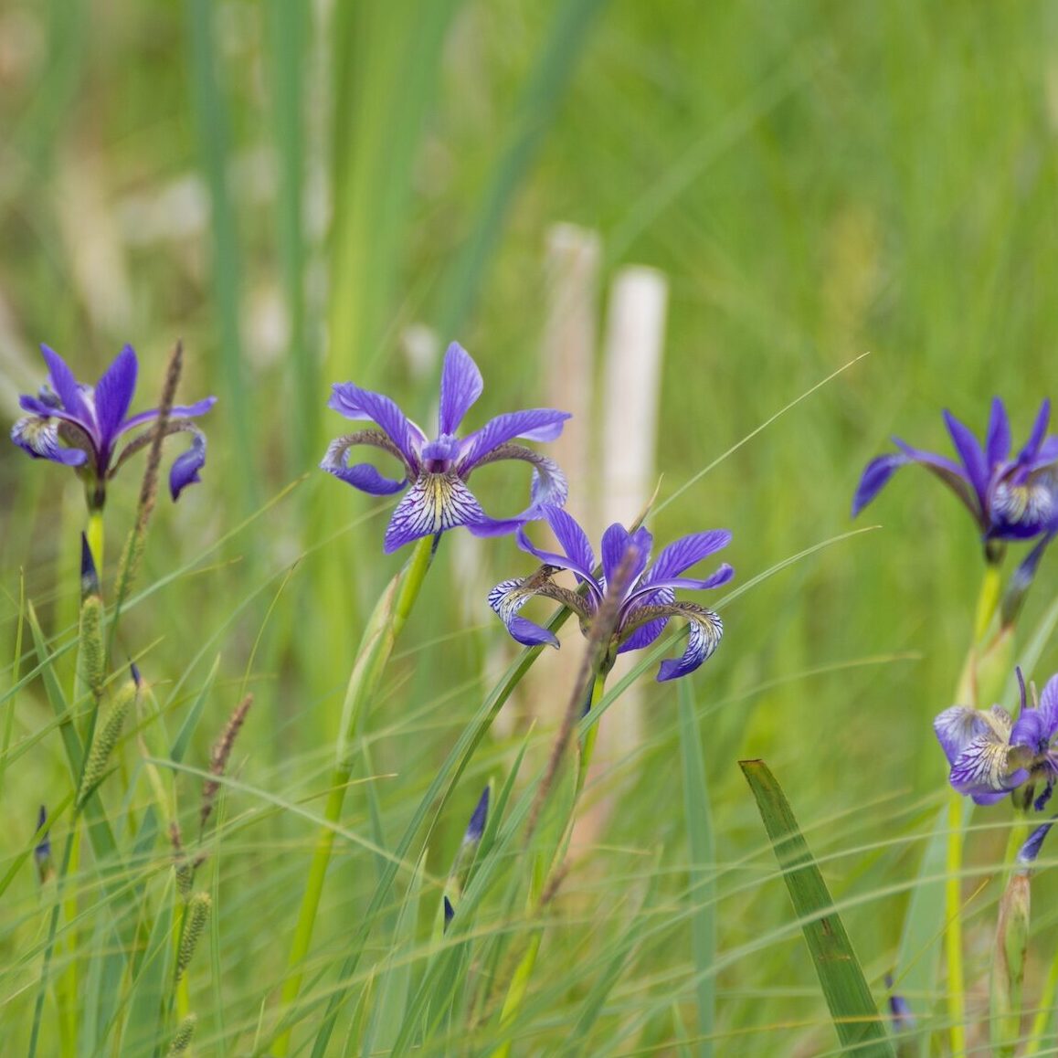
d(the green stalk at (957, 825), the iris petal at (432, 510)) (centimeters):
21.4
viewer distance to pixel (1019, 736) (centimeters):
64.5
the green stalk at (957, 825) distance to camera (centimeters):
71.3
